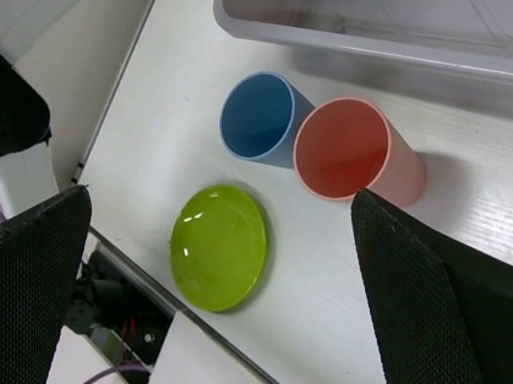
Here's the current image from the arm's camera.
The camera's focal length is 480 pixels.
If someone looks at a mirrored copy of this photo, which side, left or right, should they search for the pink cup at (348, 149)?
Answer:
Left.
To guide a person at the camera from the pink cup at (348, 149) to the blue cup at (265, 110), do I say go right or left?
Answer:
Left.
